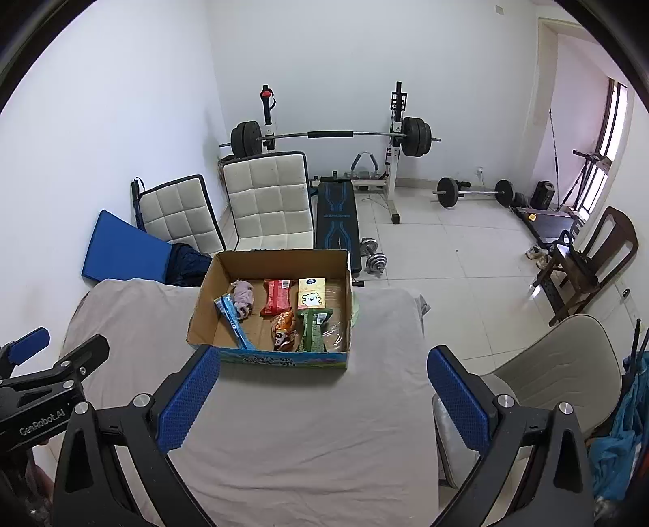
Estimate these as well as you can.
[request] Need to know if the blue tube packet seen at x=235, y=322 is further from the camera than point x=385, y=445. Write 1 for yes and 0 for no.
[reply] 1
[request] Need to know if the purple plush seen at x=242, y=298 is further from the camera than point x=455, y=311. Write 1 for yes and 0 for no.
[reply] 0
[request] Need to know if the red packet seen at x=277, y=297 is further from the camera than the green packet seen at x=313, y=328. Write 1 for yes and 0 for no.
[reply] 1
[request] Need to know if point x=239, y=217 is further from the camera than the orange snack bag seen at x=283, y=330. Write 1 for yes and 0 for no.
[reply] 1
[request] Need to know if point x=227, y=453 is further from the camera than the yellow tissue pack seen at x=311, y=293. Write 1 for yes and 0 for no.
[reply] 0
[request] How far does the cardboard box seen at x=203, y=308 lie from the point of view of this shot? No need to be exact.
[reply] I'd estimate 48 centimetres.
